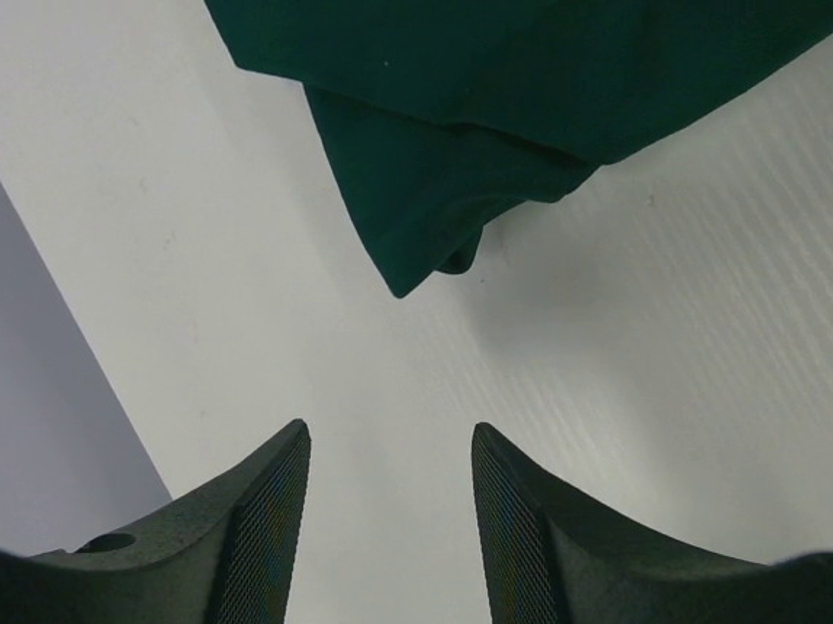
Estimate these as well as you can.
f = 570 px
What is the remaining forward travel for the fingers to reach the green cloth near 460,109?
Approximately 8.3cm.
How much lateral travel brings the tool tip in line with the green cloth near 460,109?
Close to 2.1cm right.
